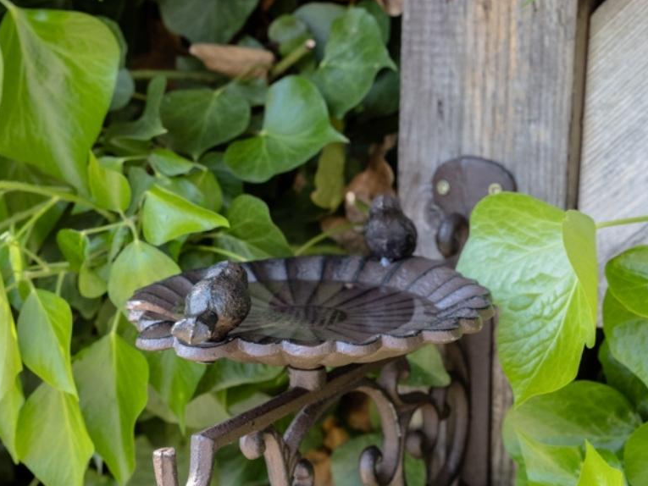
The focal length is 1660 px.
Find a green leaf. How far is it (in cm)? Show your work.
Position in the image: (536, 286)
Opposite edges: (516, 193), (555, 389)
Size in pixels = sqrt((555 - 516)^2 + (389 - 193)^2) = 200 px
True size: about 11.2 cm
Distance = focal length * true size / size in pixels = 1660 * 11.2 / 200 = 93.0 cm
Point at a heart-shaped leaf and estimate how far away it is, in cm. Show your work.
Position in the image: (285, 132)
Opposite edges: (240, 178), (320, 94)
Size in pixels = sqrt((320 - 240)^2 + (178 - 94)^2) = 116 px
True size: about 7.7 cm
Distance = focal length * true size / size in pixels = 1660 * 7.7 / 116 = 110.2 cm
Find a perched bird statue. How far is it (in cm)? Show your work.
Position in the image: (214, 305)
Opposite edges: (185, 343), (243, 267)
Size in pixels = sqrt((243 - 185)^2 + (343 - 267)^2) = 96 px
True size: about 4.9 cm
Distance = focal length * true size / size in pixels = 1660 * 4.9 / 96 = 84.7 cm
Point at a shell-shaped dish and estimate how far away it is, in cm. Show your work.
Position in the image: (324, 311)
Opposite edges: (131, 321), (490, 303)
Size in pixels = sqrt((490 - 131)^2 + (321 - 303)^2) = 359 px
True size: about 19.7 cm
Distance = focal length * true size / size in pixels = 1660 * 19.7 / 359 = 91.1 cm
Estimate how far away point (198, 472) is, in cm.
85.2
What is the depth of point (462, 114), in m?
1.04
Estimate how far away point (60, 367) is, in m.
0.97
